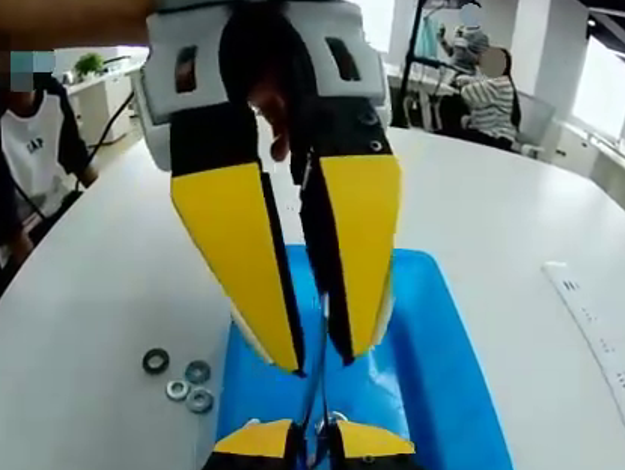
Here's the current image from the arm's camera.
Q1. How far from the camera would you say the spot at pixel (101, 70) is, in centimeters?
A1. 267.7cm.

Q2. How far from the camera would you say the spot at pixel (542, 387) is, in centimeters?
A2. 17.0cm.

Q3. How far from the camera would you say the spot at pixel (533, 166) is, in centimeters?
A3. 62.6cm.

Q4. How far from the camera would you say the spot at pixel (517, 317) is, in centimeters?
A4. 22.9cm.

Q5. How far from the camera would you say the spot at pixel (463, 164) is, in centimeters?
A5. 52.2cm.

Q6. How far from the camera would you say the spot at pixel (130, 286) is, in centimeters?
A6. 22.7cm.

